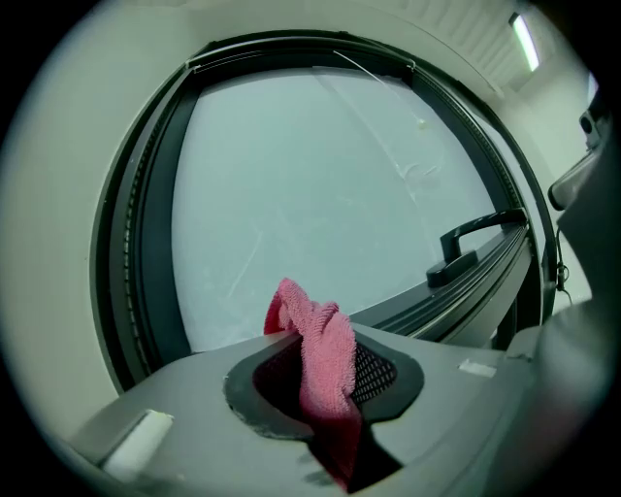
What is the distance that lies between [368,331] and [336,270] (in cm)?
10.4

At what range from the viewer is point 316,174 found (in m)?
0.209

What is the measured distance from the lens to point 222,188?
0.191 m

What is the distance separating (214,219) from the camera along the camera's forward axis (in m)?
0.182

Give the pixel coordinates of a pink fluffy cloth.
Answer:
(324,359)

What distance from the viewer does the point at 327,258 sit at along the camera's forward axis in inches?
7.35

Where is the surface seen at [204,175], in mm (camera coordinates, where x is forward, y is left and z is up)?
(193, 177, 122)

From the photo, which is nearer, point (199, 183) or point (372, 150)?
point (199, 183)

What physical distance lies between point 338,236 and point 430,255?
16.3 centimetres

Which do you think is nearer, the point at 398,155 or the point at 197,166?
the point at 197,166

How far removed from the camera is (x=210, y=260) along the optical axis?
17.1cm

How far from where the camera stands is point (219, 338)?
15.4 cm

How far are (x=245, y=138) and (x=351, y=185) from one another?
0.680ft

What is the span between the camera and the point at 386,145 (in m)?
0.240

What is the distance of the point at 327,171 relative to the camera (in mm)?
212

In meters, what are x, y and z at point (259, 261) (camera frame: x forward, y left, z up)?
(0.178, 0.066, -0.016)

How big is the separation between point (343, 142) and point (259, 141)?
14.9cm
